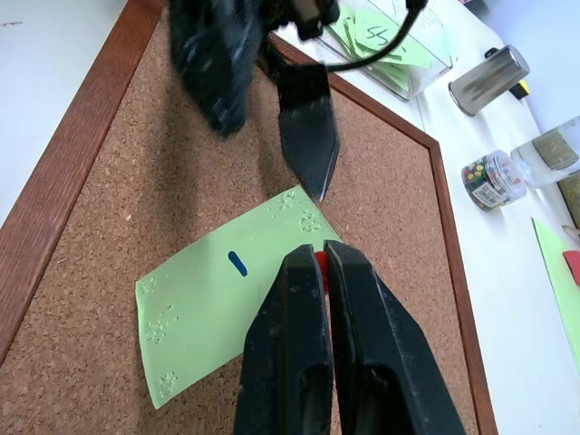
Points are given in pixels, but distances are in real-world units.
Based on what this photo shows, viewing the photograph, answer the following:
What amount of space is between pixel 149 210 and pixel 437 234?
0.229 meters

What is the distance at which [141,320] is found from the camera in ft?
0.446

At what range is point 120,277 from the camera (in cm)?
14.0

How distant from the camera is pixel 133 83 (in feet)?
0.595

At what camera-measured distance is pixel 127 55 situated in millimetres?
185

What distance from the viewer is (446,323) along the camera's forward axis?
0.830 feet

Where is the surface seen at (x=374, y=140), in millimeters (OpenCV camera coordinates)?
(74, -64, 298)

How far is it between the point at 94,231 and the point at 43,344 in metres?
0.044

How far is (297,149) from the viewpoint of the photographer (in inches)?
6.82

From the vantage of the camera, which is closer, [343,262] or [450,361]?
[343,262]

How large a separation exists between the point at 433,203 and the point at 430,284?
82 millimetres

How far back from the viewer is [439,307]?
0.255 meters

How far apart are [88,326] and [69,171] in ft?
0.204

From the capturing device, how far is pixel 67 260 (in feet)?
0.432

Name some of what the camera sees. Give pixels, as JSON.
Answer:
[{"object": "red pushpin", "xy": [320, 263]}]

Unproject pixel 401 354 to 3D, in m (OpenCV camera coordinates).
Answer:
(0.020, 0.023, 0.061)

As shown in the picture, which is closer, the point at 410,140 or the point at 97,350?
the point at 97,350

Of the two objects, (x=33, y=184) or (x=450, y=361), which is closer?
(x=33, y=184)
